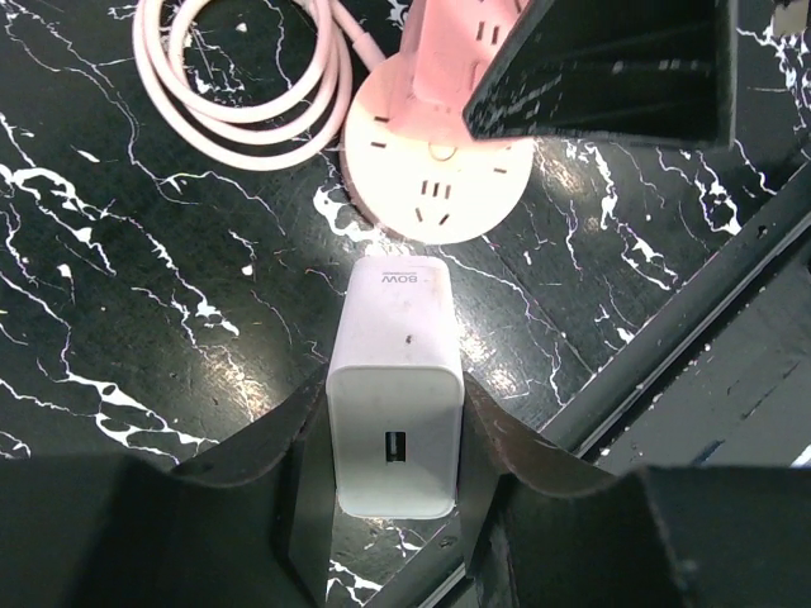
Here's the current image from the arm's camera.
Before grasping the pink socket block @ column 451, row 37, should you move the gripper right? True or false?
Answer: True.
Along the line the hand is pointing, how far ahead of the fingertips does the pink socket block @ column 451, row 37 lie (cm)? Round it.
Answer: 12 cm.
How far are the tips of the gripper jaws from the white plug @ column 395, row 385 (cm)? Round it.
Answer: 4 cm.
